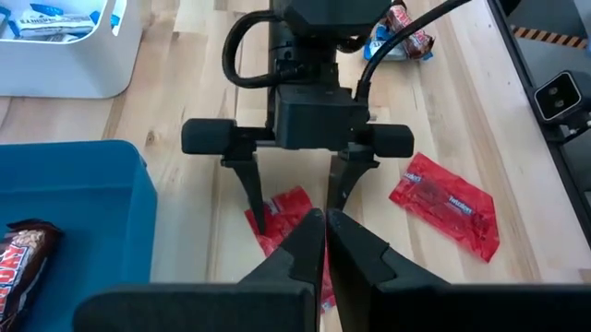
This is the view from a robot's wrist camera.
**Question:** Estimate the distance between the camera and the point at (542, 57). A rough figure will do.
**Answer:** 65 in.

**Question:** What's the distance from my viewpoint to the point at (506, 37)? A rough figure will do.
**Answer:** 17 in.

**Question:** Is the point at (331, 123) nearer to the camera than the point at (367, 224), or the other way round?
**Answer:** The point at (331, 123).

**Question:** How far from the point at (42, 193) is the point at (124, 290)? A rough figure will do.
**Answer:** 12 in.

